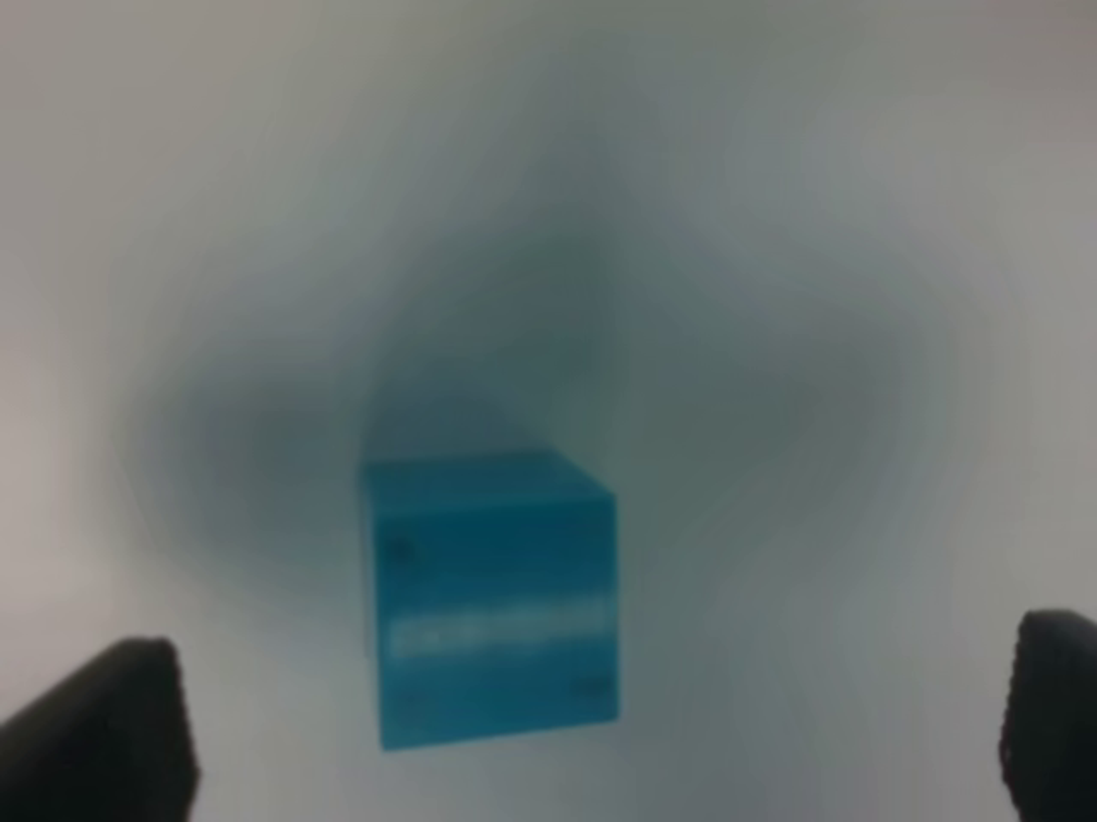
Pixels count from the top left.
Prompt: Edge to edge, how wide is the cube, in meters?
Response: 0.037 m wide.

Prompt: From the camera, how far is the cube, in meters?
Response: Close to 0.157 m.

